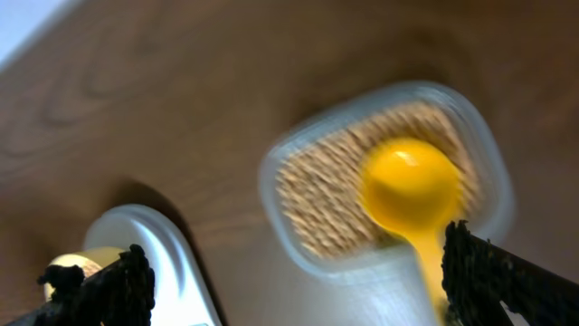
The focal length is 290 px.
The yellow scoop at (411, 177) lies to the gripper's right.
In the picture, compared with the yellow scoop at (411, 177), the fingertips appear lower.
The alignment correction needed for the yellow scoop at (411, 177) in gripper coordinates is 0.089 metres to the right and 0.027 metres down.
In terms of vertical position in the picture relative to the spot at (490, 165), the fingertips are further down.
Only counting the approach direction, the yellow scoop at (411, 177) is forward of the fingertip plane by 0.116 metres.
